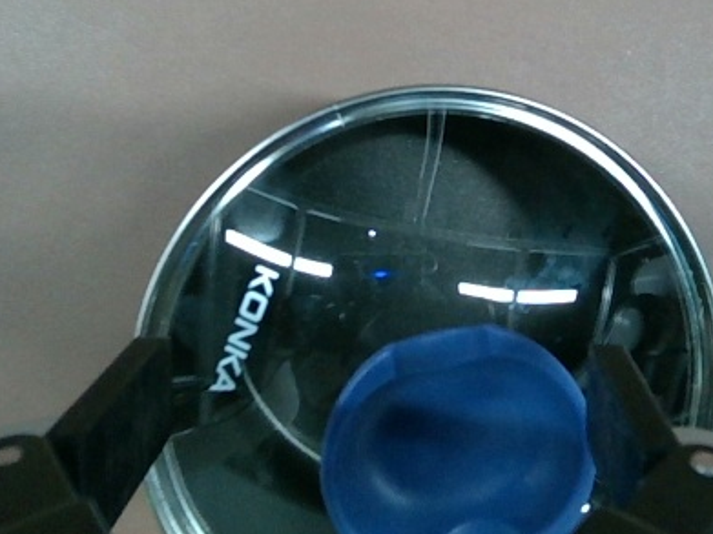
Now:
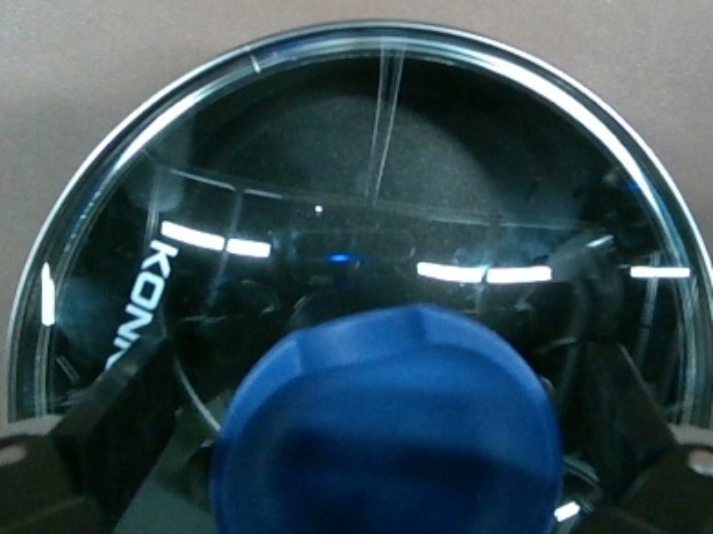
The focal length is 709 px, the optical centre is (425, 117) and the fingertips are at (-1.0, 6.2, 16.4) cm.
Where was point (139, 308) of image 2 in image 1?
[246, 321]
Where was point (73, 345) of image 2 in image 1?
[190, 352]
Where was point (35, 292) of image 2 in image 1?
[157, 305]
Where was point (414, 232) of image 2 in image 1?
[454, 255]
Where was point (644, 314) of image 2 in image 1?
[659, 332]
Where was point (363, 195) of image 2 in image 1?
[411, 222]
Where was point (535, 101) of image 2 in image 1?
[569, 152]
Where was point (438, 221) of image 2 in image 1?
[474, 246]
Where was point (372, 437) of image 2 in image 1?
[445, 432]
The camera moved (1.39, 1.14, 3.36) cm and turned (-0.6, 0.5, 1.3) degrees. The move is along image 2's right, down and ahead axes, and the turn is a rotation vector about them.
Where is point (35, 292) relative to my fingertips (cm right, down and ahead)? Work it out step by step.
Match in image 1: (157, 305)
Lens distortion: small
Corrected for the turn = (157, 305) rotated by (0.6, -0.5, -1.3) degrees = (155, 304)
Shift in x = 155 − 35 = 120 px
Pixels from centre = 155 − 425 = -270 px
Depth = (focal length × move right − pixels from centre × move ahead) / shift = (709 × 1.39 − (-270) × 3.36) / 120 = (985.51 − (-907.2)) / 120 = 1892.71 / 120 = 15.8 cm
Right of the camera = (x − centre x) × depth / focal length = (35 − 425) × 15.8 / 709 = -8.7 cm
Down from the camera = (y − centre y) × depth / focal length = (292 − 117) × 15.8 / 709 = 3.9 cm
Offset = (right, down, depth) − fingertips = (-8.7, 3.9, 15.8) − (-1.0, 6.2, 16.4) = (-7.7, -2.3, -0.6) cm
Is that point where the fingertips would close? no
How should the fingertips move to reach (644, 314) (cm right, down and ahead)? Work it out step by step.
Match in image 1: (659, 332)
Lens distortion: small
Corrected for the turn = (659, 332) rotated by (0.6, -0.5, -1.3) degrees = (656, 318)
Shift in x = 656 − 644 = 12 px
Pixels from centre = 656 − 425 = 231 px
Depth = (focal length × move right − pixels from centre × move ahead) / shift = (709 × 1.39 − 231 × 3.36) / 12 = (985.51 − 776.16) / 12 = 209.35 / 12 = 17.4 cm
Right of the camera = (x − centre x) × depth / focal length = (644 − 425) × 17.4 / 709 = 5.4 cm
Down from the camera = (y − centre y) × depth / focal length = (314 − 117) × 17.4 / 709 = 4.8 cm
Offset = (right, down, depth) − fingertips = (5.4, 4.8, 17.4) − (-1.0, 6.2, 16.4) = (6.4, -1.4, 1.0) cm
Is that point where the fingertips would close? no
